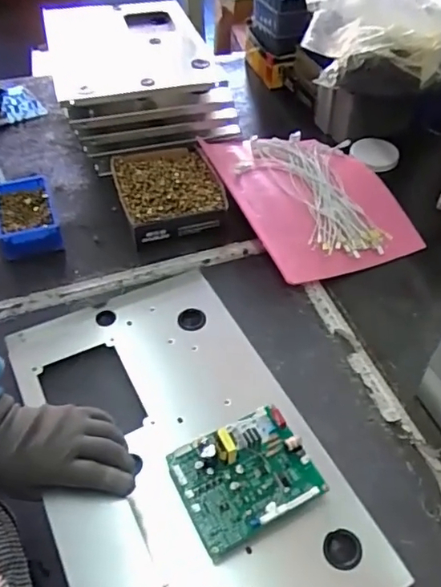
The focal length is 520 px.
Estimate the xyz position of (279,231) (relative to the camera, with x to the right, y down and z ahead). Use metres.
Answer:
(0.100, -0.104, 0.883)

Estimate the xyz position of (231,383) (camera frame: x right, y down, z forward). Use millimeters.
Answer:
(15, 123, 707)

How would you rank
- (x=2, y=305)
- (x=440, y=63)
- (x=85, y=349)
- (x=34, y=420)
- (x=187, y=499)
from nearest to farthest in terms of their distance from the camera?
(x=34, y=420), (x=187, y=499), (x=85, y=349), (x=2, y=305), (x=440, y=63)

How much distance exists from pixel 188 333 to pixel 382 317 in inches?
11.77

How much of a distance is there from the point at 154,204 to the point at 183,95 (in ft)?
0.748

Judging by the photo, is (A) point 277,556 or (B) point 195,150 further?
(B) point 195,150

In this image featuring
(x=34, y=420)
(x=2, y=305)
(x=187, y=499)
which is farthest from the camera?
(x=2, y=305)

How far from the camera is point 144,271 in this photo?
88.7cm

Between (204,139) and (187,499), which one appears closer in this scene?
(187,499)

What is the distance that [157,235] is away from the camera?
2.984ft

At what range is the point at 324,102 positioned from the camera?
1081 millimetres

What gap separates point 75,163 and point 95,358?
0.545 metres

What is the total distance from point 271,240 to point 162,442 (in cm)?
38.6

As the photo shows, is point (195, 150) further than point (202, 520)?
Yes

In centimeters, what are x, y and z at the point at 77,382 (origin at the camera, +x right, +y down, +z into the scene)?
(-19.7, 12.4, 72.9)

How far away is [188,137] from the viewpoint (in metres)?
1.049

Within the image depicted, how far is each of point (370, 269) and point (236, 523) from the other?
473 mm

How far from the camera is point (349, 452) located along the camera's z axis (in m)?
0.647

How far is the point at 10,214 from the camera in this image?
97.4 cm

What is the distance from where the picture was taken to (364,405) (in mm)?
687

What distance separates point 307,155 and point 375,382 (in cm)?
46.9

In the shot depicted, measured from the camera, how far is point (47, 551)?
552mm

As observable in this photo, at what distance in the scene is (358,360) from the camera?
736 mm
